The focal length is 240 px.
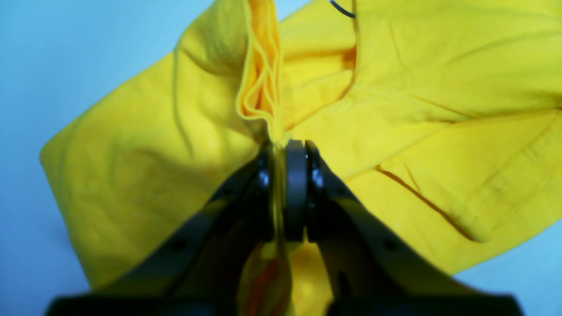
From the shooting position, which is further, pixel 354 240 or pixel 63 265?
pixel 63 265

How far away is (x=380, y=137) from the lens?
148mm

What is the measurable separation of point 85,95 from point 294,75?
0.512 ft

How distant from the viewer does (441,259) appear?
0.151 m

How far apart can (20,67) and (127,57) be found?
0.100m

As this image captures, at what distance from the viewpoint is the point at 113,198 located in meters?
0.157

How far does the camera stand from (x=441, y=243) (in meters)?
0.151

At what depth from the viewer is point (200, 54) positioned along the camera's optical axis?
145mm

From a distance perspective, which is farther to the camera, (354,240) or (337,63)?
(337,63)

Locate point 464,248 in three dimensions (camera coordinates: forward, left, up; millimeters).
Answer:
(149, -113, -55)

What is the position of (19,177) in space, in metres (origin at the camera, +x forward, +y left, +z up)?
(0.192, 0.220, -0.014)

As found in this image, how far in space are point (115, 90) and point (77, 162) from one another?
0.192ft

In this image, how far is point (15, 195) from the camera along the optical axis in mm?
195

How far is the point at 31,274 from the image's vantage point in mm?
198

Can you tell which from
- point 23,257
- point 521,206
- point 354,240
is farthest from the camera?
point 23,257

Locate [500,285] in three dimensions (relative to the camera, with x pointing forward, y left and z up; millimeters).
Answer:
(150, -137, -80)

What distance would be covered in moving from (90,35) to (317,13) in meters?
0.166

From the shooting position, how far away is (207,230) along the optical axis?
6.6 cm

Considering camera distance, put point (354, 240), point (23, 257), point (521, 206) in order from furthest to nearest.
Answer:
point (23, 257) > point (521, 206) > point (354, 240)

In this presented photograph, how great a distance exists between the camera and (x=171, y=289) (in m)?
0.050

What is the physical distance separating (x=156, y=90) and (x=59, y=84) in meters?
0.092

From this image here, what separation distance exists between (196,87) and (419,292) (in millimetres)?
150

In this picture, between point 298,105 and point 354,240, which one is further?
point 298,105
